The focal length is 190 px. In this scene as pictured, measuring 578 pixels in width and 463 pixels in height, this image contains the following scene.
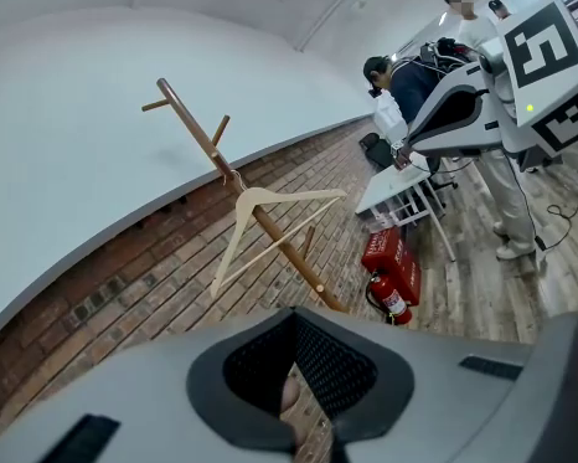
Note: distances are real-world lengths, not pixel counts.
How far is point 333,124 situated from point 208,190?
1.249 m

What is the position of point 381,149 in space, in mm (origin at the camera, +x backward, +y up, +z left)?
(-2048, 1002, -1145)

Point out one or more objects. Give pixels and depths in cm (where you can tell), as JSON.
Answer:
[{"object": "table", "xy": [402, 191]}, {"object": "hanger", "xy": [268, 220]}, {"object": "rack", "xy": [292, 252], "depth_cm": 49.2}]

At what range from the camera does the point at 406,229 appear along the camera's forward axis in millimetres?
1901

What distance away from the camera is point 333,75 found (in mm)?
2279

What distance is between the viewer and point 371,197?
53.26 inches

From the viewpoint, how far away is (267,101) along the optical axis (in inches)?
38.32

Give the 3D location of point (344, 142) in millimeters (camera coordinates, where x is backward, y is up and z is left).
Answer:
(-1769, 921, -574)

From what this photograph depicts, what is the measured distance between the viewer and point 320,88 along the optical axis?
1.635 meters

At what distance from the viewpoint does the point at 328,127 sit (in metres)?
1.384

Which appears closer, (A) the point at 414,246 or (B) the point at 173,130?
(B) the point at 173,130

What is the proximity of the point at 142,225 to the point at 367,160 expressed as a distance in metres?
2.148

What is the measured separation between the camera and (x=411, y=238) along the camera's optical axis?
171.4 cm

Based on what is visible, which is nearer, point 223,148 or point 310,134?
point 223,148

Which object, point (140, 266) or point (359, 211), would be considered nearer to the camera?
point (140, 266)

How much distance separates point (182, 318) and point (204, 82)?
1.044 m

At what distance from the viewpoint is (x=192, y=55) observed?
0.739 meters

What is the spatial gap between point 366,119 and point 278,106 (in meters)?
2.598
